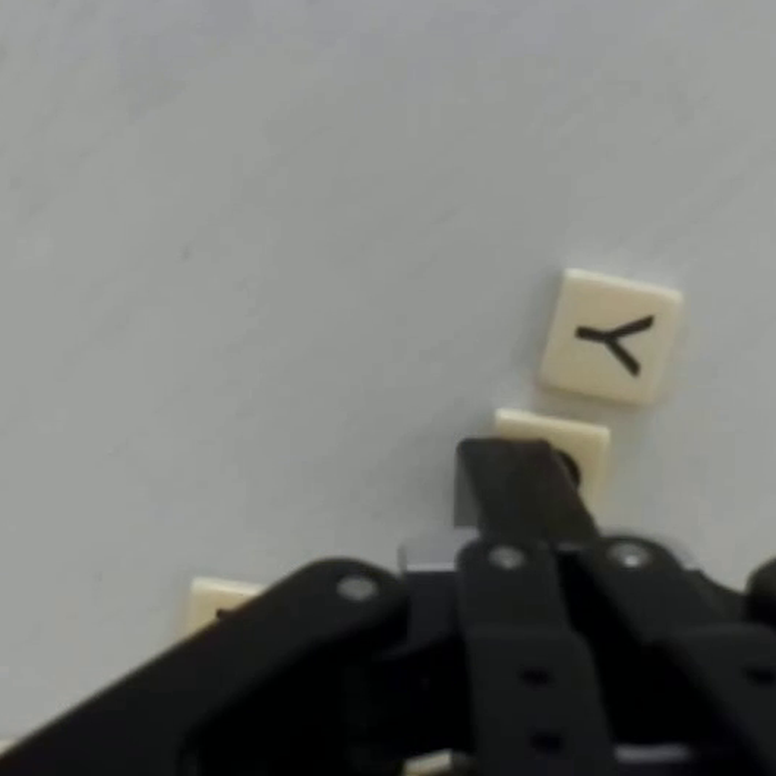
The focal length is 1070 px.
1. How wide should I open the fingers to get around the tile near (615, 316)?
19 mm
2. Please report the distance between the lens and the tile near (615, 316).
166 mm
